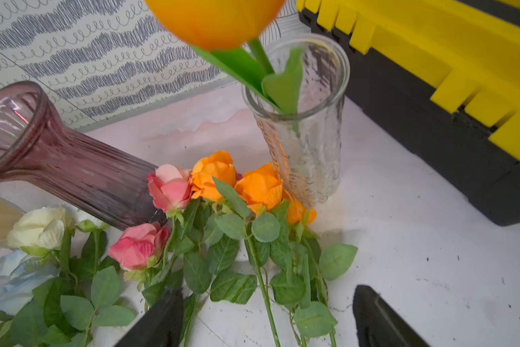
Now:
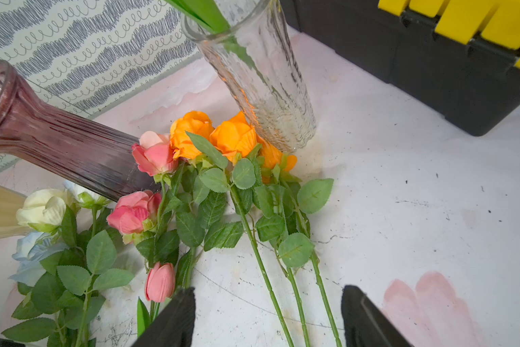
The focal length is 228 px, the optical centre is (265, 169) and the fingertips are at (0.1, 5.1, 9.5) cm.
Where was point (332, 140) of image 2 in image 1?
[354, 200]
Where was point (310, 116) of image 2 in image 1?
[338, 178]
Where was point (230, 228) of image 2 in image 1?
[243, 280]
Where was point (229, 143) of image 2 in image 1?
[255, 194]
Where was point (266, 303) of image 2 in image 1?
out of view
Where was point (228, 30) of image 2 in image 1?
[296, 114]
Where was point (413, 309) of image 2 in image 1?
out of view
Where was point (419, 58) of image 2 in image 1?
[456, 147]
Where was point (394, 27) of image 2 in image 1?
[438, 116]
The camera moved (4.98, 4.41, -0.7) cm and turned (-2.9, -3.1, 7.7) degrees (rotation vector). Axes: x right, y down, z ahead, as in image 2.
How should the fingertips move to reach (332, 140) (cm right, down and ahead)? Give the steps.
Same point in image 1: (354, 200)
Lens distortion: small
Without the rotation = (354, 200) rotated by (2.9, 3.1, -7.7) degrees = (371, 176)
Parallax in x = 371 - 332 = 39 px
Pixels from centre = 371 - 265 = 106 px
Depth = (focal length * move right - pixels from centre * move ahead) / parallax = (228 * 4.98 - 106 * (-0.7)) / 39 = (1135.44 - (-74.2)) / 39 = 1209.64 / 39 = 31.0 cm
Right of the camera: about 9.1 cm
Down from the camera: about -3.6 cm
From the fingertips = (right, down, depth) - fingertips = (9.1, -3.6, 31.0) - (0.1, 5.1, 9.5) = (9.0, -8.7, 21.5) cm
Between the fingers? no
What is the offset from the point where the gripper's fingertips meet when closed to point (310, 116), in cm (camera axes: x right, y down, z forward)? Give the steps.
Same point in image 1: (338, 178)
Lens distortion: small
Without the rotation = (338, 178) rotated by (2.9, 3.1, -7.7) degrees = (352, 156)
Parallax in x = 352 - 310 = 42 px
Pixels from centre = 352 - 265 = 87 px
Depth = (focal length * move right - pixels from centre * move ahead) / parallax = (228 * 4.98 - 87 * (-0.7)) / 42 = (1135.44 - (-60.9)) / 42 = 1196.34 / 42 = 28.5 cm
Right of the camera: about 5.6 cm
Down from the camera: about -6.1 cm
From the fingertips = (right, down, depth) - fingertips = (5.6, -6.1, 28.5) - (0.1, 5.1, 9.5) = (5.5, -11.2, 19.0) cm
Between the fingers? no
